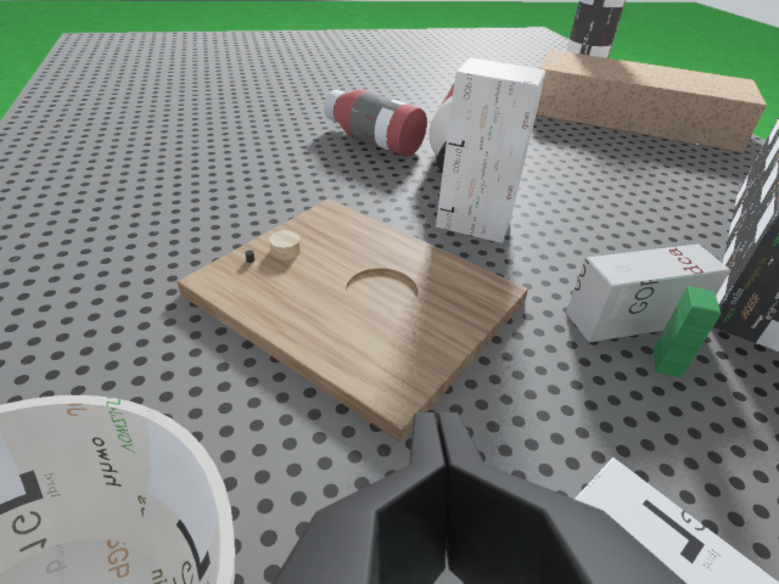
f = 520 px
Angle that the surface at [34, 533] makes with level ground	55 deg
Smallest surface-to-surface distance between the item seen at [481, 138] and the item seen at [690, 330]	0.13 m
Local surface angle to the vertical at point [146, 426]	7 deg
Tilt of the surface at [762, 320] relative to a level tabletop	90 deg
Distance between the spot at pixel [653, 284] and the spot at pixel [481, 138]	0.14 m
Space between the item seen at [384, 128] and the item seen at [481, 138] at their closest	0.09 m
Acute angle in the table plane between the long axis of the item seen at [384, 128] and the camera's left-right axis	37 deg
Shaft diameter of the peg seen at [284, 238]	0.02 m
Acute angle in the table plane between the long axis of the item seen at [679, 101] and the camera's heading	72 deg
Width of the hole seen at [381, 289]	0.05 m
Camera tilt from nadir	51 deg
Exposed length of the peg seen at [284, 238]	0.01 m
